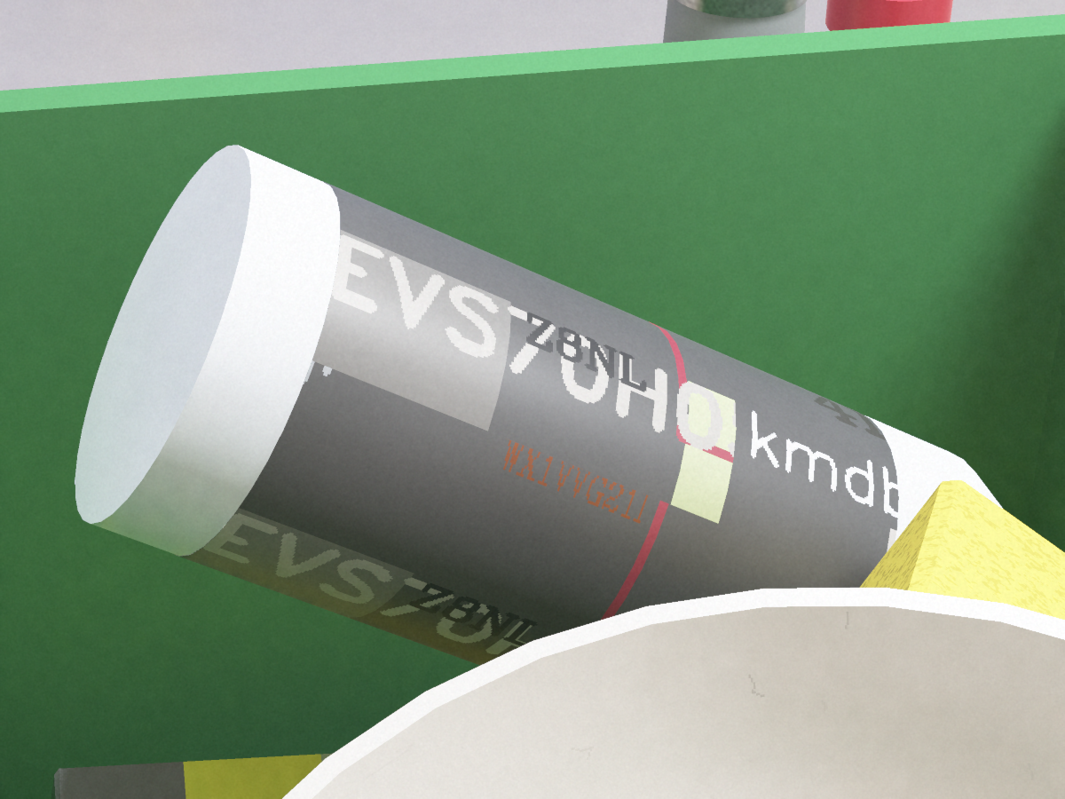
the spot at (839, 629) distance from viewpoint (centimeters): 34.8
far object the spot at (354, 692) vs the spot at (73, 161): spot at (354, 692)
the spot at (599, 291)/the spot at (773, 614) farther from lens: spot at (599, 291)
